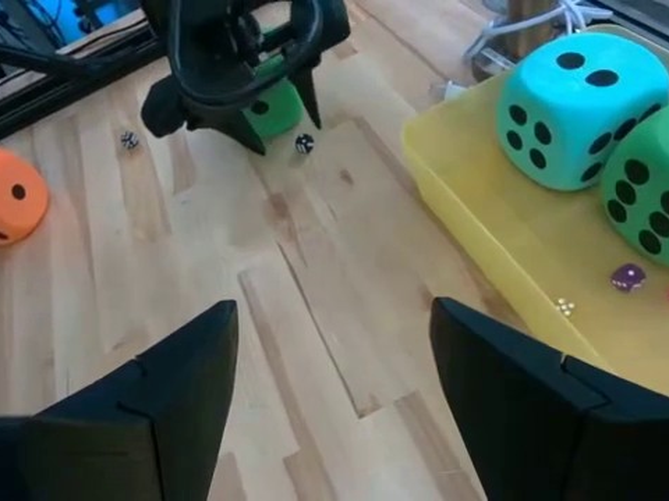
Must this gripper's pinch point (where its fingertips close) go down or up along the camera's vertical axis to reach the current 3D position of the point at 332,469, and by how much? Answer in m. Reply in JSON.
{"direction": "down", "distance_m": 0.122}

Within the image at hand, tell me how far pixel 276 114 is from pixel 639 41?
296 millimetres

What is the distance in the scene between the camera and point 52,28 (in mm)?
1709

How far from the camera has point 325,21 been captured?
0.319m

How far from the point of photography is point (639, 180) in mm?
286

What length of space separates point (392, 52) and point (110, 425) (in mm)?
525

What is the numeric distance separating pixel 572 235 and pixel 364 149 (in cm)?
19.2

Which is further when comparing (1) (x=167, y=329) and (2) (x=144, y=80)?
(2) (x=144, y=80)

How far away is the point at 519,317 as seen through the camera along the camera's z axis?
0.320 meters

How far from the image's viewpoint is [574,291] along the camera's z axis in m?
0.320

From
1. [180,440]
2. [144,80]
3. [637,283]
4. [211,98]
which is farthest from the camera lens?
[144,80]

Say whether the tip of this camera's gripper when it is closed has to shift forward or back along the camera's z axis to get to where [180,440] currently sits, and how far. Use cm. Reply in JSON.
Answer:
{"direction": "back", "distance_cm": 4.2}

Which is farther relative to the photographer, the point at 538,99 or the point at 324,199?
the point at 324,199

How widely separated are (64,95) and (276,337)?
1.672ft

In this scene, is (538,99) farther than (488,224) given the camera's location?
No

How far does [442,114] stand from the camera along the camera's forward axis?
352 millimetres

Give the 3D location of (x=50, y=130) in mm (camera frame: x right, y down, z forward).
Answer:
(-388, -165, 593)

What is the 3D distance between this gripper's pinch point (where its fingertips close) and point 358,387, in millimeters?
220

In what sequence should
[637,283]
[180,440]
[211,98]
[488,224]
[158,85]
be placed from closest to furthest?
[180,440] → [211,98] → [637,283] → [488,224] → [158,85]

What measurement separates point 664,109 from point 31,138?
2.267 ft

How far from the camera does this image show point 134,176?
495mm

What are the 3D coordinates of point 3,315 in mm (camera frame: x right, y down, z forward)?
(-326, 64, 423)

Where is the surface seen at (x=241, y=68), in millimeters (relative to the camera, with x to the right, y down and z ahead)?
(-61, -118, 292)

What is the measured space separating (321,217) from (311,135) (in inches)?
4.19

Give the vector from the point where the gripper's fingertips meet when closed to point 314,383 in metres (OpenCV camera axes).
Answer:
(-0.017, 0.076, 0.214)

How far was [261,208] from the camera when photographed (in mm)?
424

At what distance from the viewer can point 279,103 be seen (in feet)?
1.438
